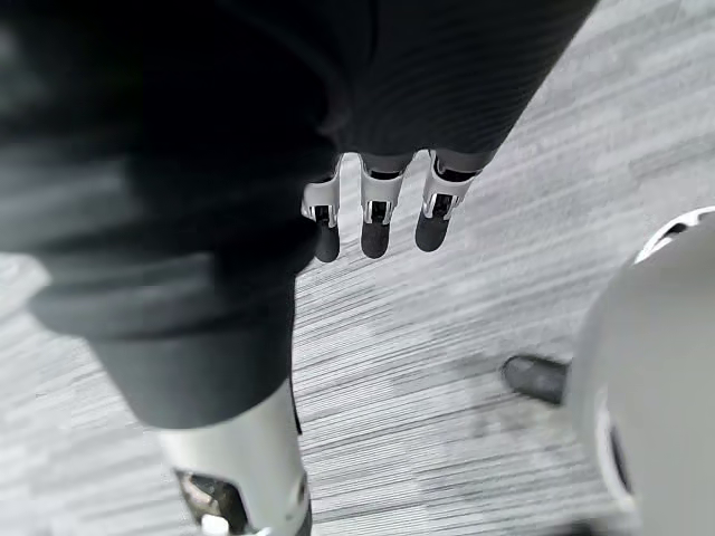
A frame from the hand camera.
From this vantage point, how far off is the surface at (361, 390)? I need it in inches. ~24.4 in
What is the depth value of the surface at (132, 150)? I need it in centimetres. ~4.2 cm
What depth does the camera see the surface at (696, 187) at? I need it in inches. ~19.0 in
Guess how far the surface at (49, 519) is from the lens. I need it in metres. ~0.854 m
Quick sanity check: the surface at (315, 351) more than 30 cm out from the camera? Yes
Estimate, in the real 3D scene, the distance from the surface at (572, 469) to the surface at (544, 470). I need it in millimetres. ~38 mm
